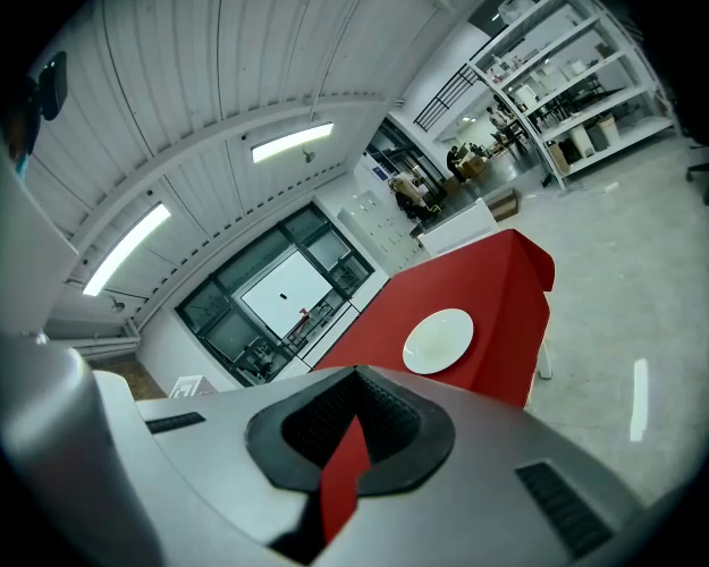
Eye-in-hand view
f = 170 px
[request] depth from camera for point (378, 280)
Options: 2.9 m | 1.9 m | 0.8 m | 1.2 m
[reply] 2.9 m
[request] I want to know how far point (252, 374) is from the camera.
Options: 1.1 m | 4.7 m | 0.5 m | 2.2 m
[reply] 2.2 m
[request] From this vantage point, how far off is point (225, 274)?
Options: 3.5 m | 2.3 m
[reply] 2.3 m
